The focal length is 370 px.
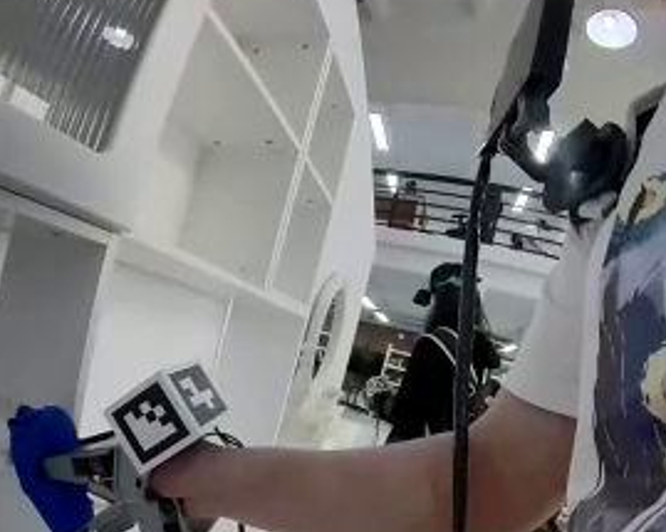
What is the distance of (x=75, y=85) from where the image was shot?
28.7cm

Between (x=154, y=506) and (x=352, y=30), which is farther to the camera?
(x=352, y=30)

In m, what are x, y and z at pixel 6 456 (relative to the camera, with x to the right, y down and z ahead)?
(-0.313, 0.169, 0.241)

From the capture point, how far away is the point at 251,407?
39.47 inches

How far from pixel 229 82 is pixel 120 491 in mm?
615

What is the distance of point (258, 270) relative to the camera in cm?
75.9

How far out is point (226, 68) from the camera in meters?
0.564

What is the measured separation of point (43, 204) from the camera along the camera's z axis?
0.284 metres

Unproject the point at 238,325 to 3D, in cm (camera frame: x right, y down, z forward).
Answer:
(-27.6, 17.1, 106.7)

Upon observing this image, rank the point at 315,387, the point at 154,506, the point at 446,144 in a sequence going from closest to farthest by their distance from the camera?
the point at 154,506
the point at 315,387
the point at 446,144

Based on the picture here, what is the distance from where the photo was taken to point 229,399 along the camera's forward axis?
1019 mm

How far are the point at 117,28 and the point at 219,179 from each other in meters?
0.517

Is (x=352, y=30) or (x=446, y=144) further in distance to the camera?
(x=446, y=144)

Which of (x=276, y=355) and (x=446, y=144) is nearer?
(x=276, y=355)

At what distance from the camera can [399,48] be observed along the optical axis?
16.281ft

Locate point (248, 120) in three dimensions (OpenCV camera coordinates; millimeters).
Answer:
(-154, -288, 716)

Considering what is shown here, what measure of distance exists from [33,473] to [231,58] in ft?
1.985

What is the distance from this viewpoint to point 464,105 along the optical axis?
5.316 m

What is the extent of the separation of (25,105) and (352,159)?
192.8 cm

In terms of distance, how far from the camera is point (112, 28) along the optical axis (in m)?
0.314

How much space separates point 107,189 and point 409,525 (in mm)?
417

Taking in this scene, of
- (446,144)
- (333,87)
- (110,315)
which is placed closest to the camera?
(110,315)

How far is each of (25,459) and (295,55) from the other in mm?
948
